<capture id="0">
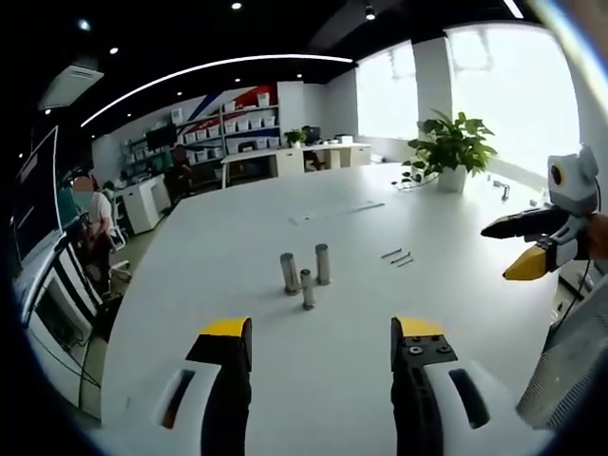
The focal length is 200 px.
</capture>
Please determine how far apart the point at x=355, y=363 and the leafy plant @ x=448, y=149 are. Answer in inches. 32.5 inches
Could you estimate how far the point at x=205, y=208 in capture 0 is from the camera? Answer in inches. 27.7 inches
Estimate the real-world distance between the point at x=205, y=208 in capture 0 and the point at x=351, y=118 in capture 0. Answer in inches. 182.1 inches
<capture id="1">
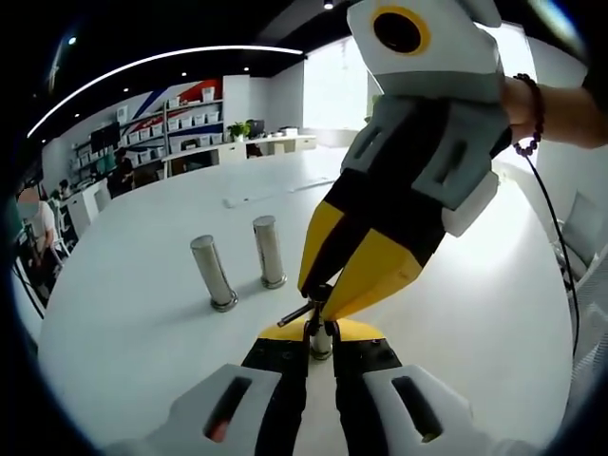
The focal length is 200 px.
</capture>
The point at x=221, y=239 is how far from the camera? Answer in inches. 10.2 inches
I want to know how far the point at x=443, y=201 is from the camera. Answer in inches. 2.5 inches
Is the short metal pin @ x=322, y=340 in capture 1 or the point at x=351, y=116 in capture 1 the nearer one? the short metal pin @ x=322, y=340 in capture 1
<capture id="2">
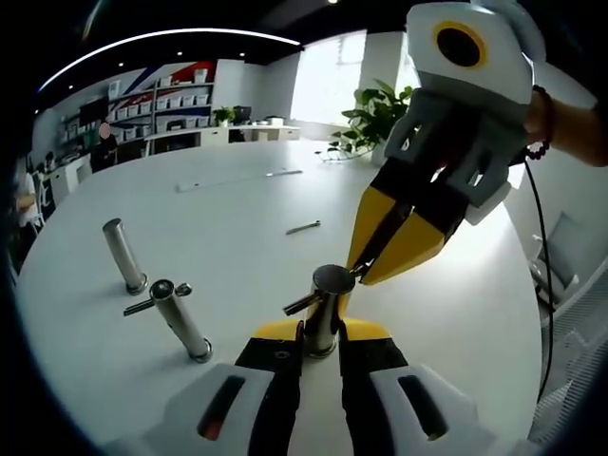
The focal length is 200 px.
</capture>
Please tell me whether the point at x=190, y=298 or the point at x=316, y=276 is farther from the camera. the point at x=190, y=298
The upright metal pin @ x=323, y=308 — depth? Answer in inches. 3.6 inches
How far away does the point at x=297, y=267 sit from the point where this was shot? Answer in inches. 7.5 inches
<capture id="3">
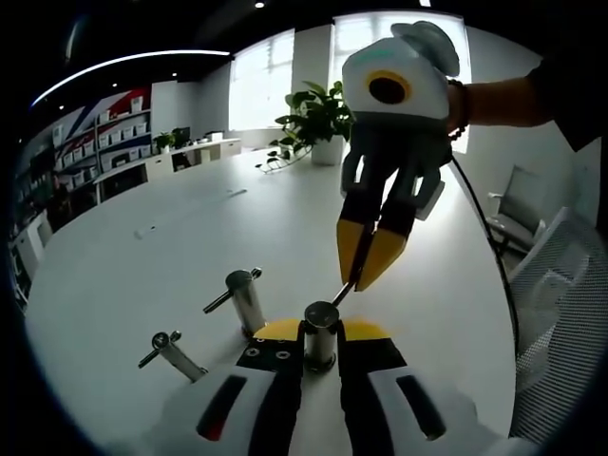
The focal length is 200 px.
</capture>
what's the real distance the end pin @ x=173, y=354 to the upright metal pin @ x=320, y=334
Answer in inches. 3.6 inches
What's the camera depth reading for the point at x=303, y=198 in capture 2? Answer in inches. 13.5 inches
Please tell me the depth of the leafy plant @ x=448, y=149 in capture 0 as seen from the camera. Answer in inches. 25.3 inches
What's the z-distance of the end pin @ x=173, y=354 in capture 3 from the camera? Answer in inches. 3.1 inches
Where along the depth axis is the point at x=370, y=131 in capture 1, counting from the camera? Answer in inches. 4.1 inches
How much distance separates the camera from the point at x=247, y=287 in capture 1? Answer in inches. 7.2 inches
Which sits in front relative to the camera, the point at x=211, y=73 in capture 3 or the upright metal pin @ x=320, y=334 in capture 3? the upright metal pin @ x=320, y=334 in capture 3
